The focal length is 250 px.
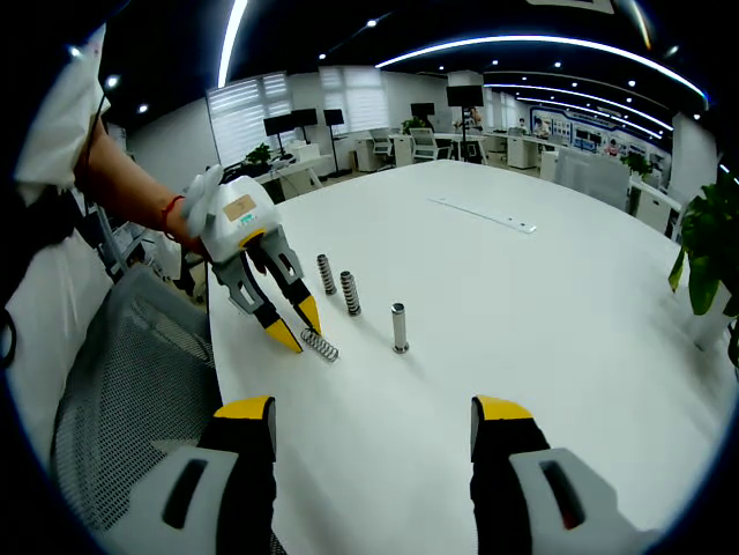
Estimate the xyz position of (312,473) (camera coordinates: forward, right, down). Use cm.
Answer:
(15.4, -5.1, 15.5)

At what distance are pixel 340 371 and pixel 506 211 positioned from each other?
1.748ft

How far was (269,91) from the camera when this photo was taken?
3.165 m

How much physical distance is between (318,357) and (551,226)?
1.801 ft

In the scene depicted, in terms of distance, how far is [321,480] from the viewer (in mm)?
148

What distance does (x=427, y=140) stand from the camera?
317.7 centimetres

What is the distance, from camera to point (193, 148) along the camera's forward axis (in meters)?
2.907

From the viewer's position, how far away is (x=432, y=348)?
246 mm

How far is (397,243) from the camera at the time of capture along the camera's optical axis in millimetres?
441

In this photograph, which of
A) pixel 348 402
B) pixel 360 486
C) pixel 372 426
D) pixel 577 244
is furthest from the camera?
pixel 577 244

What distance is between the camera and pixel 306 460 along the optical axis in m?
0.163

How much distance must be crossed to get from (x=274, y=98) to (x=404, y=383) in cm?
513.0

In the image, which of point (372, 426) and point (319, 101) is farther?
point (319, 101)

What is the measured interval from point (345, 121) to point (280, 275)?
17.307 ft

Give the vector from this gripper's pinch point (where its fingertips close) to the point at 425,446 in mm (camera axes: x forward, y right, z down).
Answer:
(39, 38, 69)

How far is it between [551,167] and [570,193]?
183.1 cm

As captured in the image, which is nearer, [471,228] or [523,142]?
[471,228]

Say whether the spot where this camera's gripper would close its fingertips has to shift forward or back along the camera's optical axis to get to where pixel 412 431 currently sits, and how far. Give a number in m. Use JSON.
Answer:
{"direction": "forward", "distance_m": 0.053}

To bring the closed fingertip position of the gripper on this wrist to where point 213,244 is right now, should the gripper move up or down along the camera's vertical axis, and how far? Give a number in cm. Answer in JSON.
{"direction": "up", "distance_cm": 9.7}

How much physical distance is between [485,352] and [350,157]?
5.256 metres

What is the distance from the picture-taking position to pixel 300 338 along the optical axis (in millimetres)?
283

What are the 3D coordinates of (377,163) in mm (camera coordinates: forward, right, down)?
(4365, 54, -2420)

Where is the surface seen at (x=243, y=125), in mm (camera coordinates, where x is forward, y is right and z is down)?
(3262, -2408, -2957)

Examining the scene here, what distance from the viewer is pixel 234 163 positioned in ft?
11.624

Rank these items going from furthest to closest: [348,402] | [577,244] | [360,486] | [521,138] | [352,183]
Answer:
[521,138], [352,183], [577,244], [348,402], [360,486]

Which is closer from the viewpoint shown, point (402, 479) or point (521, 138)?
point (402, 479)

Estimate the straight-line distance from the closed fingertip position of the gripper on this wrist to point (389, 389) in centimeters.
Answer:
9.7
